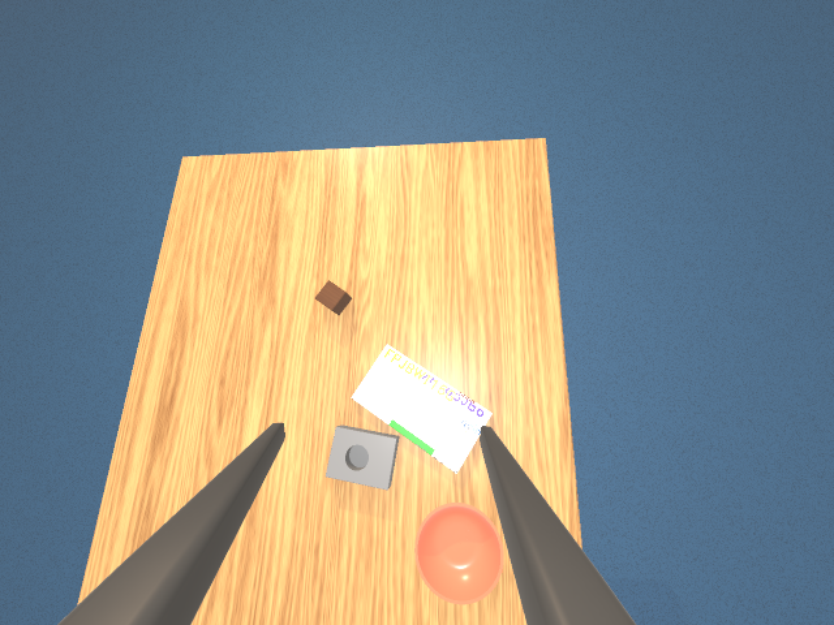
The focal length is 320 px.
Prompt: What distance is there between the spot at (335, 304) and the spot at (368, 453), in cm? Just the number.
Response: 17.6

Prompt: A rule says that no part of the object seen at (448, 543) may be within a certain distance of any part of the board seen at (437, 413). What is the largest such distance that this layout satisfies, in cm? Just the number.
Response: 2.7

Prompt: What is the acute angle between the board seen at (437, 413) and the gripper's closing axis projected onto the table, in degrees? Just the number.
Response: 32

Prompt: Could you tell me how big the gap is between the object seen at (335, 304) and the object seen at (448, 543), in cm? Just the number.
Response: 24.0

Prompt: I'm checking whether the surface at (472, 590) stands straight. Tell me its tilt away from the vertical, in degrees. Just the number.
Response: 29

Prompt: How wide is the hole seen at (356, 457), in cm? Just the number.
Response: 2.6

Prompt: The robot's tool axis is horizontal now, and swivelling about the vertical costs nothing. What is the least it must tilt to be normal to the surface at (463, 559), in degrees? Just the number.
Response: 88

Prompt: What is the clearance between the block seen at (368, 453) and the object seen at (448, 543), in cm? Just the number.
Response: 4.5

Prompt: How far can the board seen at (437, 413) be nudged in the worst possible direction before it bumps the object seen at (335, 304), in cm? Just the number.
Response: 7.5

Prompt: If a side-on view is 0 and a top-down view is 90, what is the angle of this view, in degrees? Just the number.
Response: 75

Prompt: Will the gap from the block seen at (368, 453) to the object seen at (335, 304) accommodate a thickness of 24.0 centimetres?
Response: No

